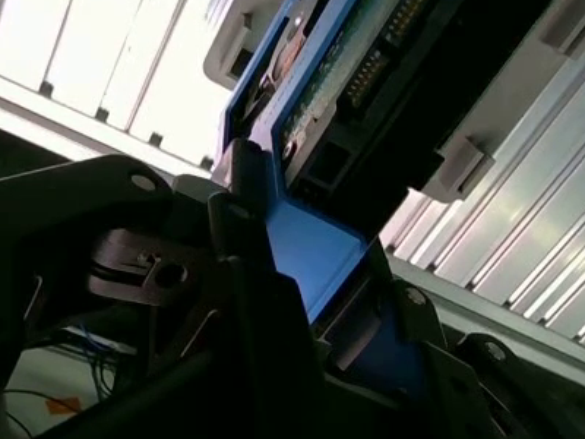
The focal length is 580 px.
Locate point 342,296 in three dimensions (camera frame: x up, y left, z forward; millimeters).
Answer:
(-19, -12, 141)

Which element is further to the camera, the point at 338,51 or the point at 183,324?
the point at 338,51

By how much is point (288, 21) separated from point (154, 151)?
0.208 m

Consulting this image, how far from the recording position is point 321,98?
144mm

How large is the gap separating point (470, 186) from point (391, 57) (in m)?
0.300

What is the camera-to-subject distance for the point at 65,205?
9.4 centimetres

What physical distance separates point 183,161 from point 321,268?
0.294 meters

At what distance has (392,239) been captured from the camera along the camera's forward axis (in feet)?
1.499

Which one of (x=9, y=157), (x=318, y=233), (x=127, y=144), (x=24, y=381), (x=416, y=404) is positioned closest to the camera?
(x=416, y=404)

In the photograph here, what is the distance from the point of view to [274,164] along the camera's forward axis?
148 millimetres

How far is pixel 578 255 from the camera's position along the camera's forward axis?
47.5 centimetres

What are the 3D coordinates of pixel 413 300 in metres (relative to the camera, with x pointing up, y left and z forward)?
(-0.018, -0.026, 0.127)

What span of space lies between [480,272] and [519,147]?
10.9 cm

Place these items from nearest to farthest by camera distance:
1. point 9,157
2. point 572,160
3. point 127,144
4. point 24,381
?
point 127,144 → point 572,160 → point 9,157 → point 24,381

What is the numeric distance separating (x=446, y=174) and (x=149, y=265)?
0.335 metres

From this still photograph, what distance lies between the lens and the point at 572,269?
0.482 m

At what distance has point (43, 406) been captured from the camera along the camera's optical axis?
4.620 feet

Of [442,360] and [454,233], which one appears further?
[454,233]

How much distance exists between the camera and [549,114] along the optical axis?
0.418 meters

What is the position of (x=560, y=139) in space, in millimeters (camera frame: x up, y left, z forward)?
(57, -191, 427)

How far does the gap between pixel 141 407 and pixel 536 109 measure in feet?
1.324

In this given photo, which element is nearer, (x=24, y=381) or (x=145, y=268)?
(x=145, y=268)

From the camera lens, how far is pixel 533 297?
19.35 inches
